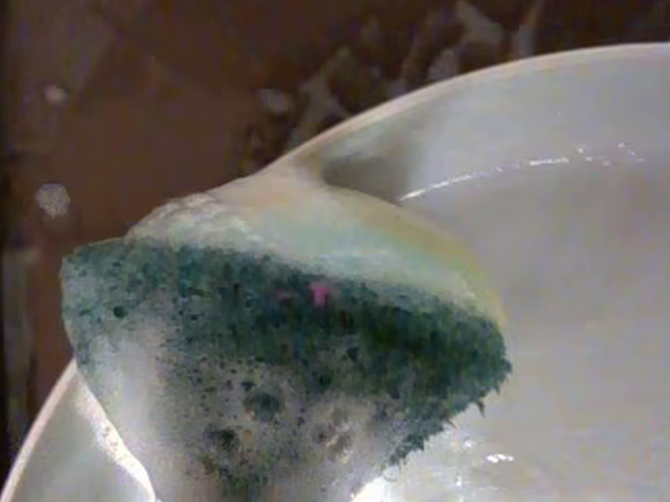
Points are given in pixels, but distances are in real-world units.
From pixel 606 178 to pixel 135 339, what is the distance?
0.236ft

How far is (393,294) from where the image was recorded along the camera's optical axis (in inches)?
2.95

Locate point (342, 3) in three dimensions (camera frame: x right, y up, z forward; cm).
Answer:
(0.1, 3.9, 10.8)

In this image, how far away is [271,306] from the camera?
0.069 m

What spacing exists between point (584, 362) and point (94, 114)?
8.6 centimetres

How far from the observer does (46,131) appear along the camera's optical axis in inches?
4.10

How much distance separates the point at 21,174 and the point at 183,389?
56 millimetres

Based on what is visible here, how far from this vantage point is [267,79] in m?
0.107

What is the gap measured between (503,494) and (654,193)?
2.00 inches

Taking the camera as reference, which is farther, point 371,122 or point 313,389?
point 371,122

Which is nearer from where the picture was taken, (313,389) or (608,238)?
(313,389)

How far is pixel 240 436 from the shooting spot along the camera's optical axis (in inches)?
2.75

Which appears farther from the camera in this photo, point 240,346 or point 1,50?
point 1,50

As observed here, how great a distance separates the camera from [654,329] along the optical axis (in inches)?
4.20

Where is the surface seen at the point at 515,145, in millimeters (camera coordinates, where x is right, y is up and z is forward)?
(25, 15, 99)

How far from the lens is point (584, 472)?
0.108 meters

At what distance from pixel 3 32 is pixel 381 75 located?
0.061m

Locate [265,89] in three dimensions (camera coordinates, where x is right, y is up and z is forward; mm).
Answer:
(-11, 26, 107)

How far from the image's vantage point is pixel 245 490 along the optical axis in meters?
0.070

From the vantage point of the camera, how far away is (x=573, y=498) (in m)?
0.108

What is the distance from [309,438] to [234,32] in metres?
0.067
